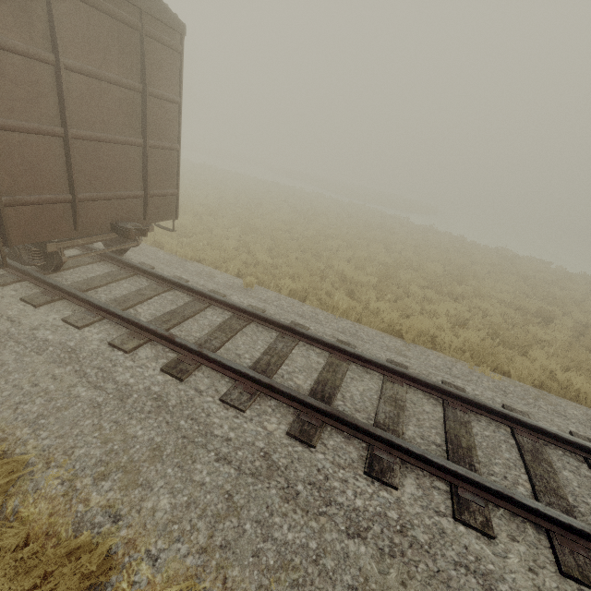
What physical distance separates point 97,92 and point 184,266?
4.03m

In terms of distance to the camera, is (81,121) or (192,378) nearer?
(192,378)

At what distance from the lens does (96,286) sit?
5719 millimetres

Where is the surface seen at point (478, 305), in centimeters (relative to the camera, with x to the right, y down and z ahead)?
(623, 33, 1004)

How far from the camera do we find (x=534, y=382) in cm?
694

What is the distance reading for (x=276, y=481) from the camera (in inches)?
128

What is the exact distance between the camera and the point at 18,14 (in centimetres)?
349

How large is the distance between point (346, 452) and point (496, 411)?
8.73 feet

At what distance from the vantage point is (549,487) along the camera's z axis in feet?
12.1

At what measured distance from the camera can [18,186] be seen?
404 centimetres

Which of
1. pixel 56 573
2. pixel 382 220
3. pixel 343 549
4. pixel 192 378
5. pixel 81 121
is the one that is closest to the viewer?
pixel 56 573

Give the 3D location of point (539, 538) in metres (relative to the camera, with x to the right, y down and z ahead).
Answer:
(2.60, 2.59, 3.15)

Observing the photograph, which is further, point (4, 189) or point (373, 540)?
point (4, 189)

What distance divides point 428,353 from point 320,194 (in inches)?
1044

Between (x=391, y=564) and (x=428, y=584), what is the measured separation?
1.10 feet

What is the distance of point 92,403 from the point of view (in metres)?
3.68

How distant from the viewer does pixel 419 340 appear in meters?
6.91

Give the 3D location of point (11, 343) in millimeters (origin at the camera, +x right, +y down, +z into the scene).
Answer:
(-4099, 700, 4266)

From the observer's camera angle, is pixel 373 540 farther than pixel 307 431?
No

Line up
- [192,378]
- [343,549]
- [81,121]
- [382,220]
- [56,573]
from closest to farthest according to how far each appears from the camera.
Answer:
1. [56,573]
2. [343,549]
3. [192,378]
4. [81,121]
5. [382,220]

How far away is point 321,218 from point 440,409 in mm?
14504

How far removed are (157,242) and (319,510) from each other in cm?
873

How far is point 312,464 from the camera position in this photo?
11.1 feet
